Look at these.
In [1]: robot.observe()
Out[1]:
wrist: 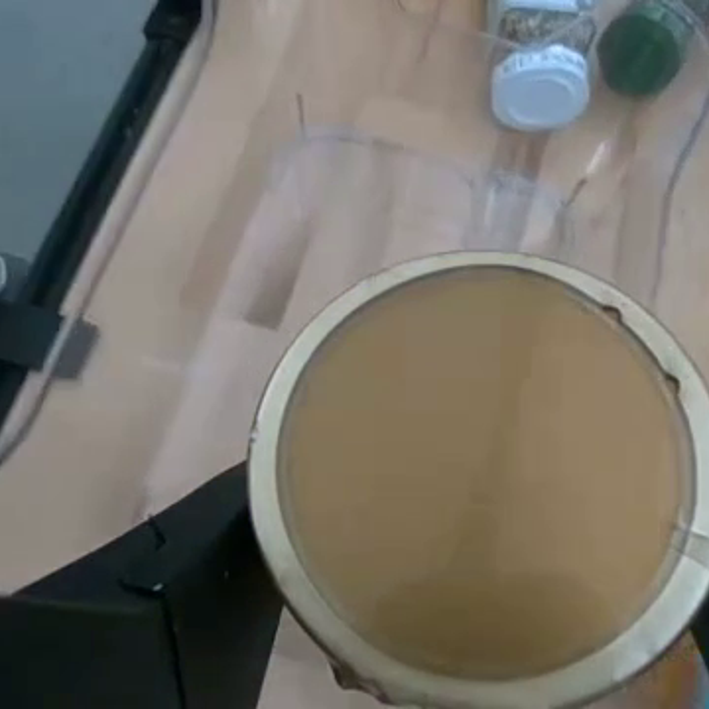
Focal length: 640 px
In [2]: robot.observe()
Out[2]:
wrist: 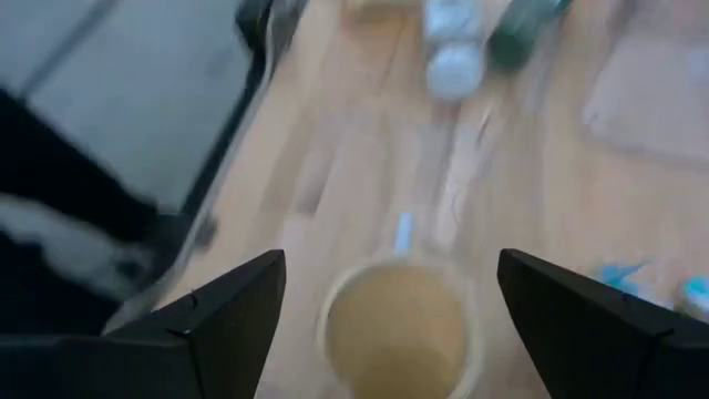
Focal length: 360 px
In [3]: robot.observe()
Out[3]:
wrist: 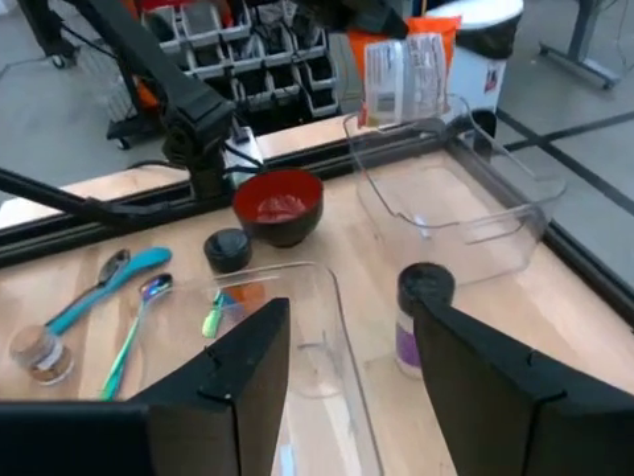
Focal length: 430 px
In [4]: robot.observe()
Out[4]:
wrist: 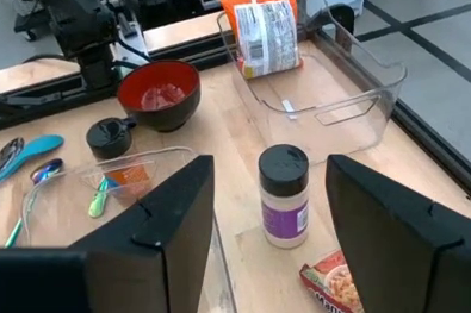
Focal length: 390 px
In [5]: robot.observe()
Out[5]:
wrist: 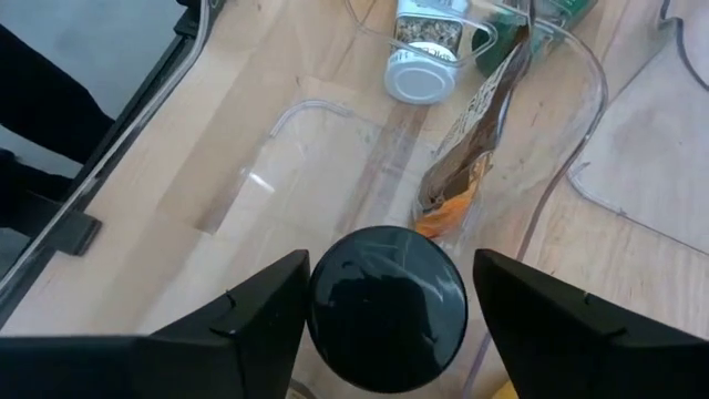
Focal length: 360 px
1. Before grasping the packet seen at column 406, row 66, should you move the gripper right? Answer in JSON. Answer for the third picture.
{"answer": true}
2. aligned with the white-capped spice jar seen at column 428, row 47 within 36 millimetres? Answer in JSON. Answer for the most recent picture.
{"answer": false}
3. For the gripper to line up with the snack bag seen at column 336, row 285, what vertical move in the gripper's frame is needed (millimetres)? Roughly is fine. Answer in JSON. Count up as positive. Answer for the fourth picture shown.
{"up_mm": -204}
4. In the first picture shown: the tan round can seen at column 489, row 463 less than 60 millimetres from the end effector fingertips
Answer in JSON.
{"answer": true}
